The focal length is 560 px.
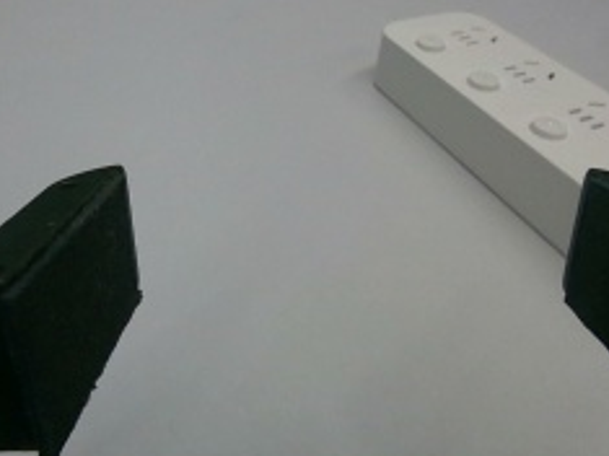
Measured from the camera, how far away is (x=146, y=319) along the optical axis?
18.9 cm

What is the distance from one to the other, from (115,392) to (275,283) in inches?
2.57

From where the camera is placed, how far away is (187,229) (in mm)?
223

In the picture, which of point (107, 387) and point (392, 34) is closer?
point (107, 387)

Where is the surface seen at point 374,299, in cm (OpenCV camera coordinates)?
(2.5, 2.5, 20.0)

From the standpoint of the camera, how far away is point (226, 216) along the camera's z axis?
0.229 metres

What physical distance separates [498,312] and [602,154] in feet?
0.261

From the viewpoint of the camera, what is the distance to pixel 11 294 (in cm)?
6.7

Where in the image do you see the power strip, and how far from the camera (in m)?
(571, 125), 0.235 m

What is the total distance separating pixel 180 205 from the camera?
9.18 inches

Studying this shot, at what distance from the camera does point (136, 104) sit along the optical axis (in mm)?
291

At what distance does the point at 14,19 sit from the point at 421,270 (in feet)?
1.045

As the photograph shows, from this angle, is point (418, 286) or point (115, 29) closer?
point (418, 286)

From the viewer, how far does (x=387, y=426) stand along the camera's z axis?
16.3 centimetres

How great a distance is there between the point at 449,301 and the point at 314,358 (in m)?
0.055

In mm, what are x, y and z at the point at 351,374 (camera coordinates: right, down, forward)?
(15, 46, 176)

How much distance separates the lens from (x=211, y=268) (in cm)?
20.7

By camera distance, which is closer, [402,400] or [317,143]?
[402,400]
